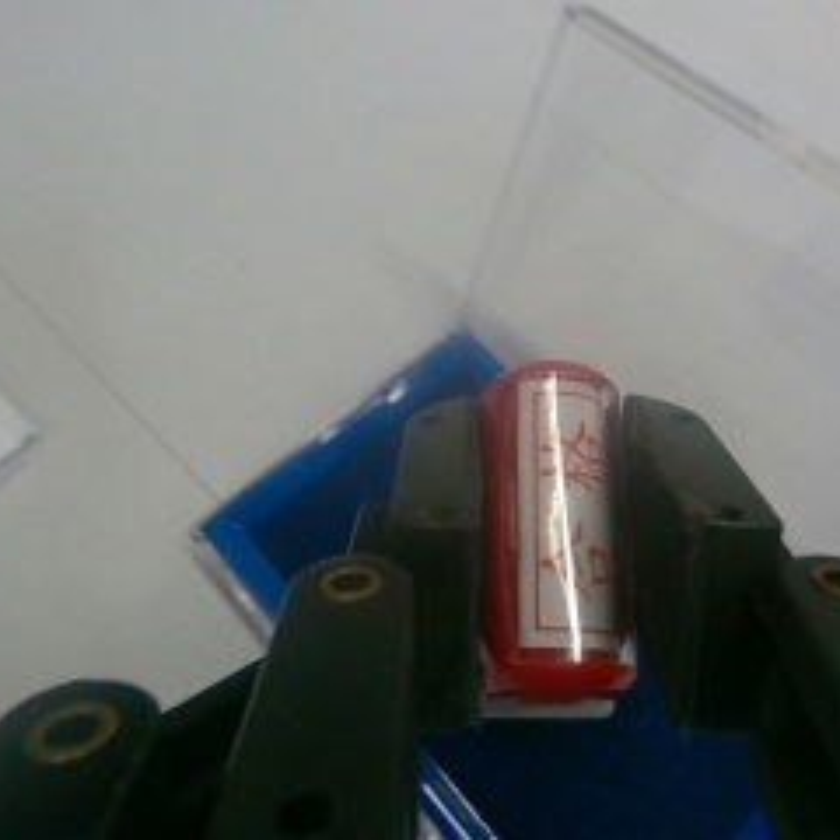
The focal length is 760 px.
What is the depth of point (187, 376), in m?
0.214
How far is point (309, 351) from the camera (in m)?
0.219
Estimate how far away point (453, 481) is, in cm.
8.3
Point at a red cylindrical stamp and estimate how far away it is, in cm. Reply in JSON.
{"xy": [558, 659], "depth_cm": 8.1}
